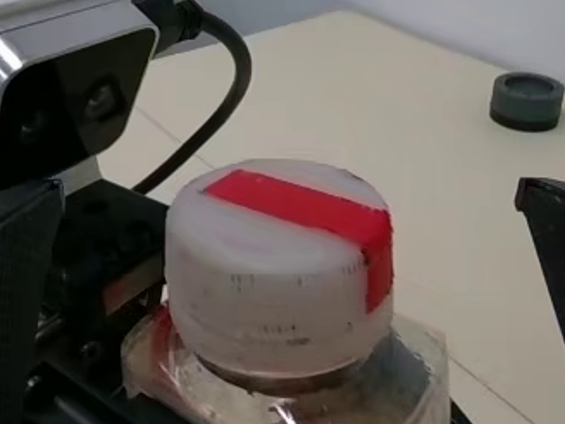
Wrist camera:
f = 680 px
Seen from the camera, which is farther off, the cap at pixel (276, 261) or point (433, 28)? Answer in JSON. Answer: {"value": "point (433, 28)"}
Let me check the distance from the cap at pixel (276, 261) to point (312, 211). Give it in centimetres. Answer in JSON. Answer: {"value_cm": 1.3}
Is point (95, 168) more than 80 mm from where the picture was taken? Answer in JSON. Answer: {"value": true}
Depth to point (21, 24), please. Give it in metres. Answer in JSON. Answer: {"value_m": 0.125}
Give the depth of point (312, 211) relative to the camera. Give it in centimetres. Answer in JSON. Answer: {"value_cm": 10.5}
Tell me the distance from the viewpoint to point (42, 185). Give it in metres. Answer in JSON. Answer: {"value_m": 0.092}
